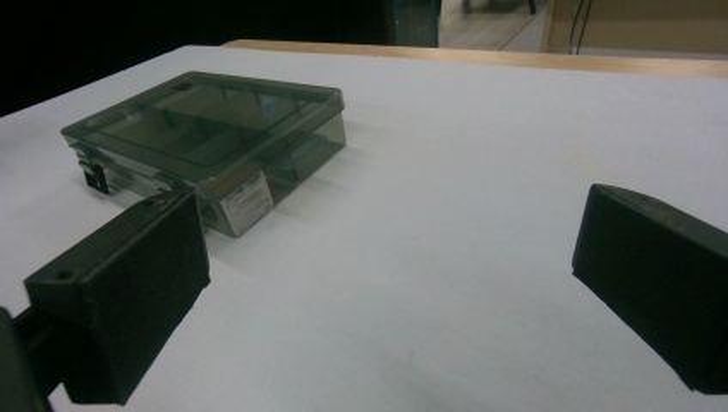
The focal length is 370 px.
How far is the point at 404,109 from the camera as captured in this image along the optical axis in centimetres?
35.0

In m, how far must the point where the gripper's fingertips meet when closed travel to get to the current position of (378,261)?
0.10

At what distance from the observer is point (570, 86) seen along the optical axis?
0.33 m

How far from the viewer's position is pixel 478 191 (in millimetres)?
240

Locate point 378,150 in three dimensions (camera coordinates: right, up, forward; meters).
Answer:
(0.012, 0.044, 0.299)

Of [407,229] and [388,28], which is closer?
[407,229]

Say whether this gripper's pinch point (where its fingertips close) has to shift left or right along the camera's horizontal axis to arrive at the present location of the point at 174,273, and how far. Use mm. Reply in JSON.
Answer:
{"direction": "left", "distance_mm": 47}

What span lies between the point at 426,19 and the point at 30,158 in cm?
195.8

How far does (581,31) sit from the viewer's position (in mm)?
1306

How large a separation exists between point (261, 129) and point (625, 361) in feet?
0.77

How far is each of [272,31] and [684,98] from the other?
122.9 centimetres

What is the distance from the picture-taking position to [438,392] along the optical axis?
0.15 metres

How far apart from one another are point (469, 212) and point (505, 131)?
4.03 inches

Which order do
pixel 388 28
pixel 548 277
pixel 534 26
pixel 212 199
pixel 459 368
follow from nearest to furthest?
pixel 459 368, pixel 548 277, pixel 212 199, pixel 388 28, pixel 534 26

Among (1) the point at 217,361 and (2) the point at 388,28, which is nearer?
(1) the point at 217,361

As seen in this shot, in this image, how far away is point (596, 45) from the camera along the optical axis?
1.31m

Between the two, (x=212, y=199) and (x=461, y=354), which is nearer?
(x=461, y=354)

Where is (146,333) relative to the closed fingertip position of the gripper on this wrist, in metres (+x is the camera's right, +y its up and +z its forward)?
(-0.047, -0.016, -0.047)

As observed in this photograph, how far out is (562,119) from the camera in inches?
11.53

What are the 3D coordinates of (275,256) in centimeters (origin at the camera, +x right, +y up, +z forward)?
(-5.2, -3.0, 22.0)

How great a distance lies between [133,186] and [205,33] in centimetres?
94.5

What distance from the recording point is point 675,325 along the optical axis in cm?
6.3

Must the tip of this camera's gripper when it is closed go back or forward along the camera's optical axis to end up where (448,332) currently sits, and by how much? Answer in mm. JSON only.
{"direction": "forward", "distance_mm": 54}

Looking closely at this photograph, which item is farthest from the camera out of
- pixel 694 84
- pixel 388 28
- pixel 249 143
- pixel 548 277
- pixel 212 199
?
pixel 388 28

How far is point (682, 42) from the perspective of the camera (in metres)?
1.17

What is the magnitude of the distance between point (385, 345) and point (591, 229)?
4.32 inches

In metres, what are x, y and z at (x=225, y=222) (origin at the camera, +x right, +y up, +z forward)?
(-0.084, -0.010, 0.226)
